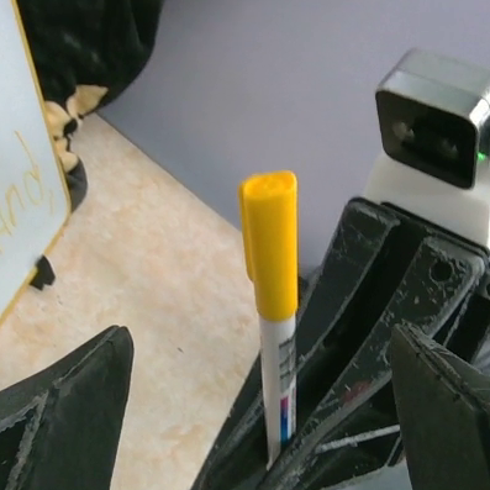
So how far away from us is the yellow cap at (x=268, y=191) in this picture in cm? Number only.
10.8
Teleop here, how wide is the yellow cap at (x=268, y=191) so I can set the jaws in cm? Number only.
1.1
